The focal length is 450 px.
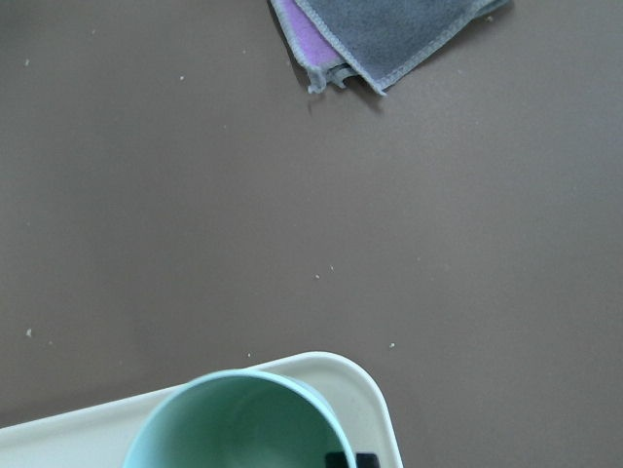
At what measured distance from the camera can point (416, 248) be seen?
24.3 cm

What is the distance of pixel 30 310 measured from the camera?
26.4cm

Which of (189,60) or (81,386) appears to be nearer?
(81,386)

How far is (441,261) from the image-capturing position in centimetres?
24.0

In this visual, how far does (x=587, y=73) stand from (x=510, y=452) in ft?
0.674

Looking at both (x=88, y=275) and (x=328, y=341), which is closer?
(x=328, y=341)

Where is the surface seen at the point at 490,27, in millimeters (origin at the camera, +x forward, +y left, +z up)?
(260, -103, 119)

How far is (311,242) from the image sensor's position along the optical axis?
0.251m

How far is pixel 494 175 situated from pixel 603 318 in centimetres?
9.0

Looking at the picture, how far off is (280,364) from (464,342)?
95mm

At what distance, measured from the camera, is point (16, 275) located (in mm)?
269

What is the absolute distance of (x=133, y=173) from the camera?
27.2 centimetres

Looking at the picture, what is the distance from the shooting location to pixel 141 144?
274mm

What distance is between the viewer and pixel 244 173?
263 millimetres

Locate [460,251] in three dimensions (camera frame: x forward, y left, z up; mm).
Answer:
(240, -79, -10)

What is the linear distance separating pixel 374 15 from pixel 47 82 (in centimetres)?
21.2

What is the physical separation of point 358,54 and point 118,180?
0.161 metres

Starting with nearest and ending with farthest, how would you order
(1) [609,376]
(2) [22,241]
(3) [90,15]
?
1. (1) [609,376]
2. (2) [22,241]
3. (3) [90,15]

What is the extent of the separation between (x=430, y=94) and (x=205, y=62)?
0.452ft

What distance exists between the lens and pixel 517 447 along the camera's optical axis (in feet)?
0.721

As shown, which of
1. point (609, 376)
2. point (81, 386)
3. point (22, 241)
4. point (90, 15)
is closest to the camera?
point (609, 376)

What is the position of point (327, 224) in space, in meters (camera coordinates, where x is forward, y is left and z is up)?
(0.251, -0.008, 0.004)

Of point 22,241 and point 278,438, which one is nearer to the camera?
point 278,438
